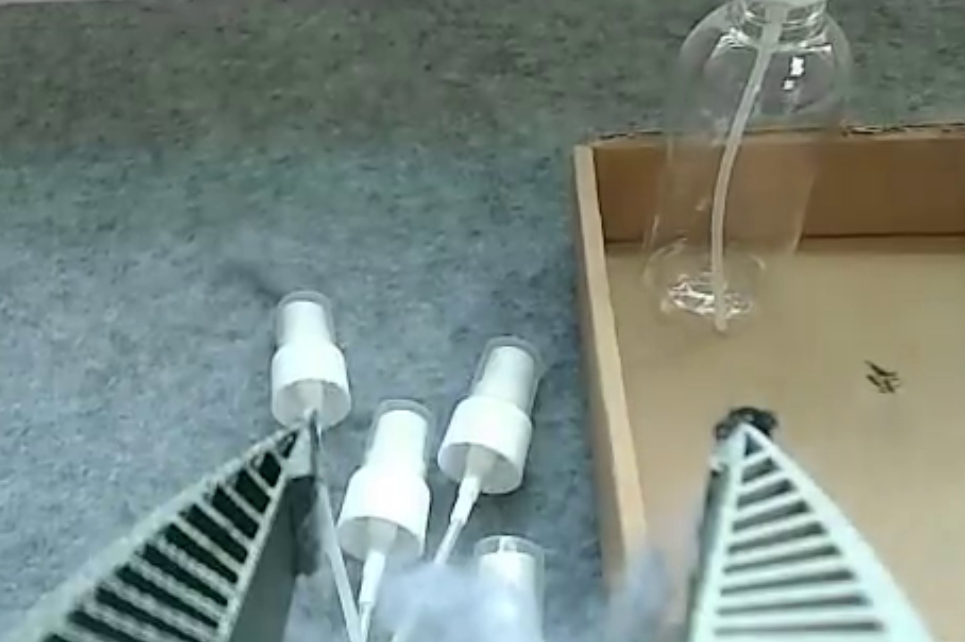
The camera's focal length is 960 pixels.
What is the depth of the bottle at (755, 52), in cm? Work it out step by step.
True size ≈ 3.9 cm
Opposite edges: (689, 34), (851, 78)
Apparent size = √((851 − 689)² + (78 − 34)²) = 168 px
Depth = focal length × true size ÷ apparent size = 960 × 3.9 ÷ 168 = 22.3 cm
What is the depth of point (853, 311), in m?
0.28
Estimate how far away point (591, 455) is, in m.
0.26
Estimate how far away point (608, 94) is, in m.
0.37
